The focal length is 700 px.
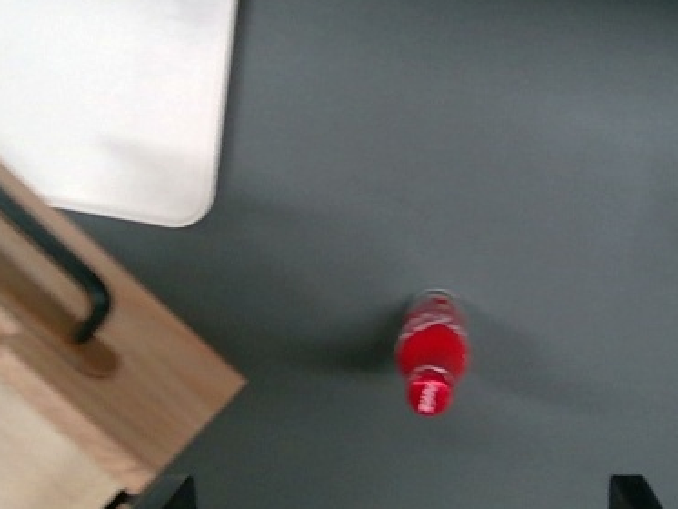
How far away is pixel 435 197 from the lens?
60.9 centimetres

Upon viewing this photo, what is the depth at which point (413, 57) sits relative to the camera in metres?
0.591

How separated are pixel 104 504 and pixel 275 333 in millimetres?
248

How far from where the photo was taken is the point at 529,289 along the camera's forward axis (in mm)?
611

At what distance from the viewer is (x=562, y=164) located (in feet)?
1.925

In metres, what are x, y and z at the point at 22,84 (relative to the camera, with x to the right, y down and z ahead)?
(-0.271, -0.148, 0.648)

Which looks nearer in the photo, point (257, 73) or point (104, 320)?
point (104, 320)

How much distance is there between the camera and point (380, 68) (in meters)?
0.597

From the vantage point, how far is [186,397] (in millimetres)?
425

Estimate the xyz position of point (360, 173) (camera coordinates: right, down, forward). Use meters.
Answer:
(0.020, -0.071, 0.616)

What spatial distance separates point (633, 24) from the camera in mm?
557

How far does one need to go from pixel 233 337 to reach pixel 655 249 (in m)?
0.388

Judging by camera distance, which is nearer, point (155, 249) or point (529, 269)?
point (529, 269)

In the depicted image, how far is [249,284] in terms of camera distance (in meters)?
0.650

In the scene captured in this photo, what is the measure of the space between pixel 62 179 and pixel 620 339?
518 millimetres

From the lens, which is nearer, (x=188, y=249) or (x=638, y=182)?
(x=638, y=182)

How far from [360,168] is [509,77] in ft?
0.492

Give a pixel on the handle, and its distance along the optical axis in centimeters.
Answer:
(2, 208), 38.4 centimeters
